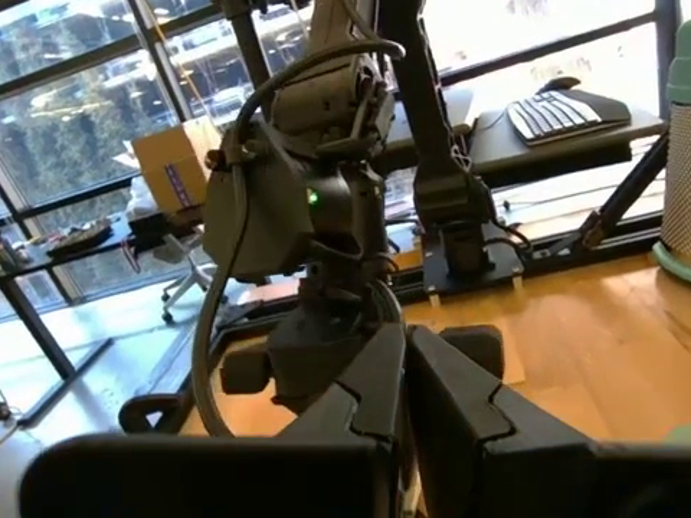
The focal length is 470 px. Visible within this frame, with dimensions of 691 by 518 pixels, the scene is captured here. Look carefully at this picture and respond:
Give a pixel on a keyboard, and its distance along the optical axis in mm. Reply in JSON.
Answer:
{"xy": [569, 111], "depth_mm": 980}

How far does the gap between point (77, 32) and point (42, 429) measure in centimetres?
252.5

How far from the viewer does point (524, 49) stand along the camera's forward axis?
3059 millimetres

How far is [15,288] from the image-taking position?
2.51 m

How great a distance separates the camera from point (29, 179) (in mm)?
3600

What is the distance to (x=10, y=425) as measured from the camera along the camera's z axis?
8.045 ft

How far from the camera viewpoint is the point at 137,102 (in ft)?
10.84

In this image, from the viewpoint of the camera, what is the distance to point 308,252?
0.781 feet

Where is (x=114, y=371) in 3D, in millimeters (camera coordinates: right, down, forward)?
(-1325, 650, 2688)

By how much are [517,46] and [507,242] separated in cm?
294.7

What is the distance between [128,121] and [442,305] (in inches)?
134.12

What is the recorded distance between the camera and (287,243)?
225 mm

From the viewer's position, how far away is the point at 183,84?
3187 mm

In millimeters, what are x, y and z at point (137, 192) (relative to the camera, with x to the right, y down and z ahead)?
(-1000, -322, 2265)

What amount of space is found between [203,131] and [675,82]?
2193mm

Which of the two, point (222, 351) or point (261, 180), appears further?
point (222, 351)

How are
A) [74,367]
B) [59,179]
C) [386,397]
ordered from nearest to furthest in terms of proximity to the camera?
[386,397]
[74,367]
[59,179]

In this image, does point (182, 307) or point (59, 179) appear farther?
point (59, 179)
